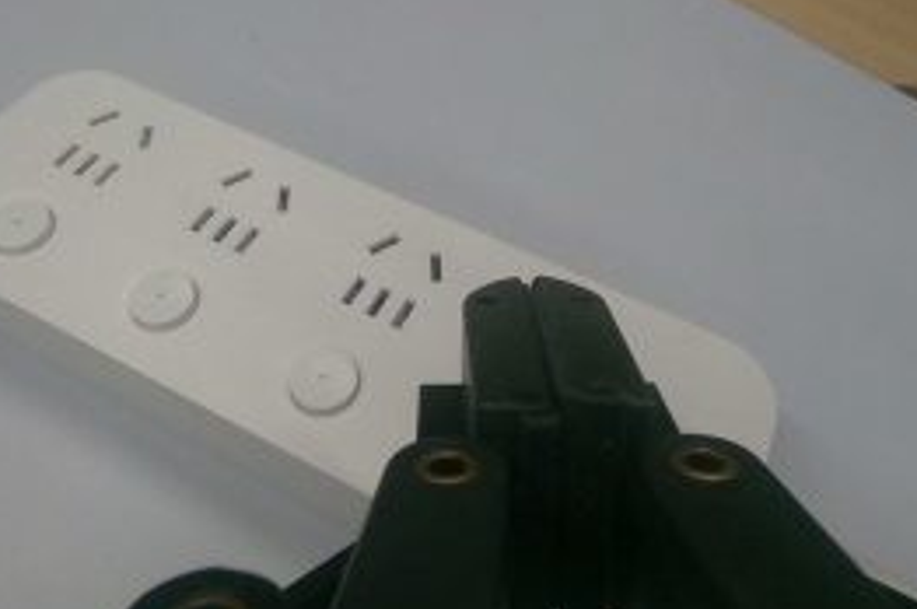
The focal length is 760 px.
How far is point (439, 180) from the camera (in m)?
0.23
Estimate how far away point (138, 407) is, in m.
0.18
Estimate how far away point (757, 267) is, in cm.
21.7
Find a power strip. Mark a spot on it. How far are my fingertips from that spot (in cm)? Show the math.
Where the fingertips would meet: at (503, 338), depth ≈ 11.2 cm
Power strip: at (215, 271), depth ≈ 17.2 cm
Ahead = object depth - fingertip depth = 17.2 - 11.2 = 6.0 cm
Right of the fingertips ≈ -6.0 cm
Down from the fingertips ≈ -1.2 cm
Straight-line distance = √(ahead² + right² + down²) = √(6.0² + (-6.0)² + (-1.2)²) = 8.6 cm
